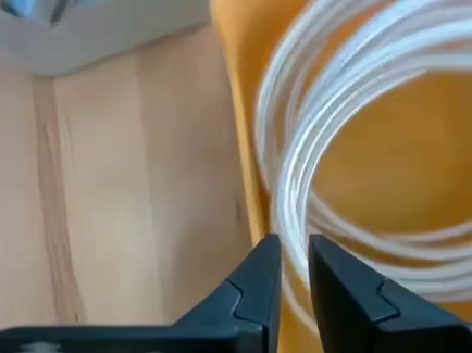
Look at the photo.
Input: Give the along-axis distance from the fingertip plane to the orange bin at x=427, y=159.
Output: Something like 0.073 m.
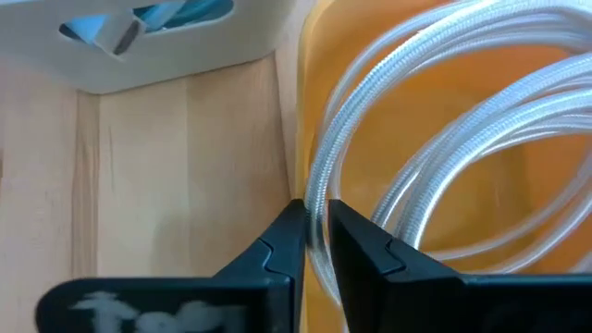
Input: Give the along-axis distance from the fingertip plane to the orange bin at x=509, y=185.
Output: Something like 0.060 m.
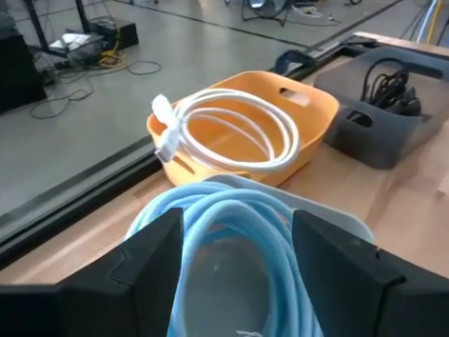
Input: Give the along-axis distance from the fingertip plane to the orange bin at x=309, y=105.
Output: Something like 0.303 m.
